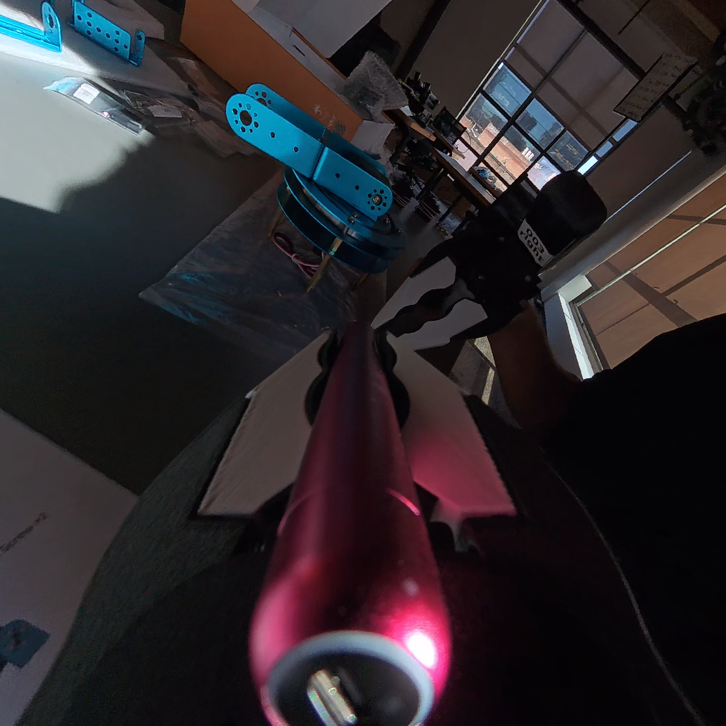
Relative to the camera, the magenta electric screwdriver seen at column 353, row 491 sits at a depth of 5.1 centimeters.
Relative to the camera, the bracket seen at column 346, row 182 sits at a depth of 23.5 centimeters.
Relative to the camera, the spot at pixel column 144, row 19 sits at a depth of 37.6 centimeters.
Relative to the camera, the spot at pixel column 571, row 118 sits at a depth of 480.6 centimeters.
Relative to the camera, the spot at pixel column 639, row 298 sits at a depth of 307.7 centimeters.
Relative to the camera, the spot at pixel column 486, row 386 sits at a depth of 219.6 centimeters.
